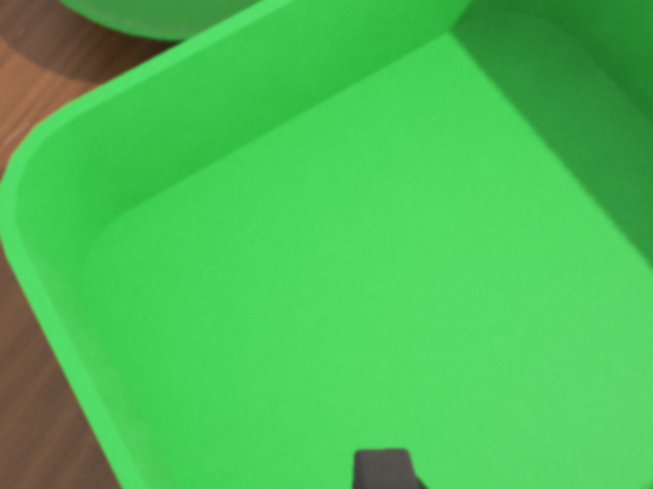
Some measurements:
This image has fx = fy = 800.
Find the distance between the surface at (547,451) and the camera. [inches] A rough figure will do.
11 in
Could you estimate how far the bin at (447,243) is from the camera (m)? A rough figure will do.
0.30 m
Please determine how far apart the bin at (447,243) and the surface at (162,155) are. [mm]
108 mm
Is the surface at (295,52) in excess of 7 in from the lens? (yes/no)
Yes
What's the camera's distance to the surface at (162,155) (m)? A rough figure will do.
0.28 m
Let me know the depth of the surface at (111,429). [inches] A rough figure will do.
8 in
